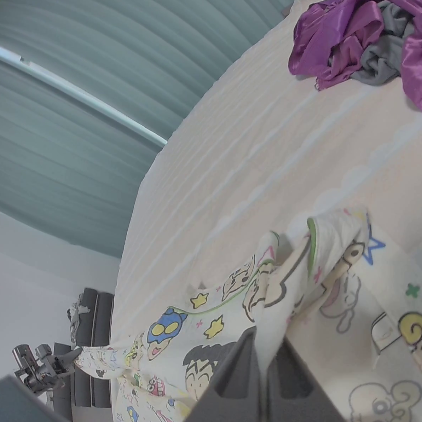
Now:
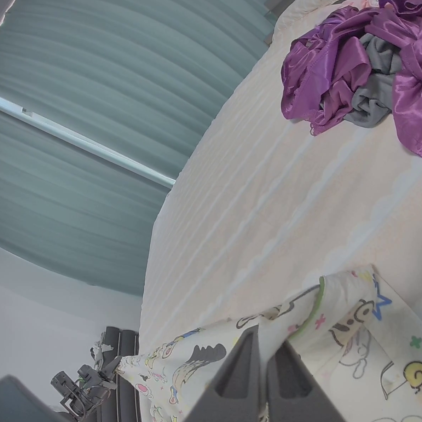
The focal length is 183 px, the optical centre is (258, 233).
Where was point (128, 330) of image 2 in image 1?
[106, 292]
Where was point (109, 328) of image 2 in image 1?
[87, 290]
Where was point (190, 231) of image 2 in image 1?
[176, 185]
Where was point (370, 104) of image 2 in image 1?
[379, 63]
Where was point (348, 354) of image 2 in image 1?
[333, 304]
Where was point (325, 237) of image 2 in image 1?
[317, 180]
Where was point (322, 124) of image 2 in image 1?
[328, 79]
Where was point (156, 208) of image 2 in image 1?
[146, 168]
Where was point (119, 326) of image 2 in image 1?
[97, 288]
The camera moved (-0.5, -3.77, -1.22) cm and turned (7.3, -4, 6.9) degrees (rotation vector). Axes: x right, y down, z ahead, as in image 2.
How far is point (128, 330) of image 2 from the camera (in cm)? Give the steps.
In image 1: (106, 292)
Lens distortion: too large to triangulate
Depth ≈ 162.7 cm
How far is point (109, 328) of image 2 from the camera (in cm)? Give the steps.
In image 1: (87, 290)
Lens distortion: too large to triangulate
Depth ≈ 148.4 cm
